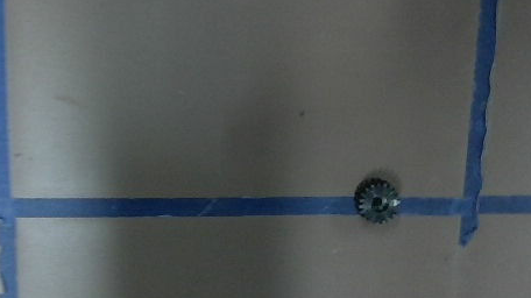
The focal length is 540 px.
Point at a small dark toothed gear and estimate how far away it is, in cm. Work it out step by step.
Position in the image: (375, 197)
Endpoints: (354, 200), (399, 200)
Apparent size = 399 - 354 = 45 px
True size ≈ 2.4 cm
Distance = focal length * true size / apparent size = 540 * 2.4 / 45 = 28.8 cm
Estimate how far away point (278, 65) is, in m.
0.27
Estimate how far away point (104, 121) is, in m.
0.27
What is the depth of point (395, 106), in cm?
27.9
